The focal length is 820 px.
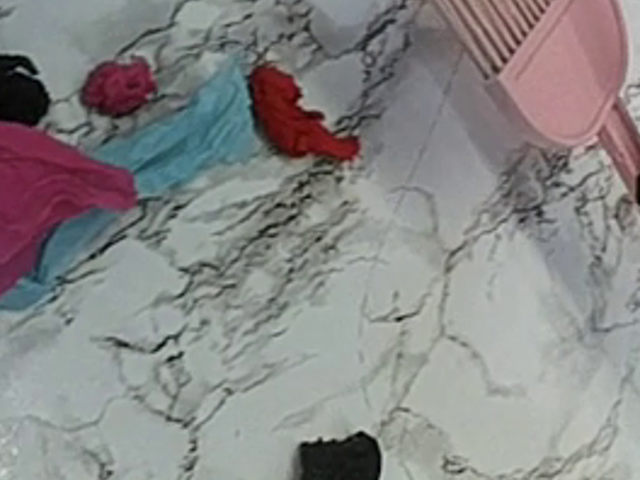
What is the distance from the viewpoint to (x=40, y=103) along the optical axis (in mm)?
284

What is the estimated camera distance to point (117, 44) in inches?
12.44

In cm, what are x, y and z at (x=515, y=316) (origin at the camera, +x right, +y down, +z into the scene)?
(9.2, 3.7, 38.1)

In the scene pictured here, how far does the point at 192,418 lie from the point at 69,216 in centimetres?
8.9

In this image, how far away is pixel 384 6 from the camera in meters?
0.393

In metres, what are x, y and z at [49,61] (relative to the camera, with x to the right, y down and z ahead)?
(-0.105, -0.068, 0.299)

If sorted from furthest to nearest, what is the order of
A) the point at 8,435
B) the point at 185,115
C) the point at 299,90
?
the point at 299,90 → the point at 185,115 → the point at 8,435

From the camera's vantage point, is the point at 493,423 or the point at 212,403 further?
the point at 493,423

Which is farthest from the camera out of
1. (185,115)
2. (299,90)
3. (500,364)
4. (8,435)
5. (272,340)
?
(500,364)

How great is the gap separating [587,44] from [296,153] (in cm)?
13.2

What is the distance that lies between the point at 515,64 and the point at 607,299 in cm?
17.8

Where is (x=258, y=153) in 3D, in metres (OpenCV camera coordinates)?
(-0.025, -0.035, 0.335)

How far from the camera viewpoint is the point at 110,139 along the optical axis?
0.304m

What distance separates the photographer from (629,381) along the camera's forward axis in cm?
41.0

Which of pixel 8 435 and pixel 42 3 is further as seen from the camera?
pixel 42 3

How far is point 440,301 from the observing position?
1.185 ft

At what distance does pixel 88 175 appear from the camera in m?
0.251

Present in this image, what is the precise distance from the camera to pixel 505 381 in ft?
1.208

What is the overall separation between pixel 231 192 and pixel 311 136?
0.041 m

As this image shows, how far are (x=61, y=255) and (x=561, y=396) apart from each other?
0.244 m

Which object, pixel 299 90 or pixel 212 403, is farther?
pixel 299 90

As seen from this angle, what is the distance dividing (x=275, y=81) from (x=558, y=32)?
117mm

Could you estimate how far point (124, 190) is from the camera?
0.267m
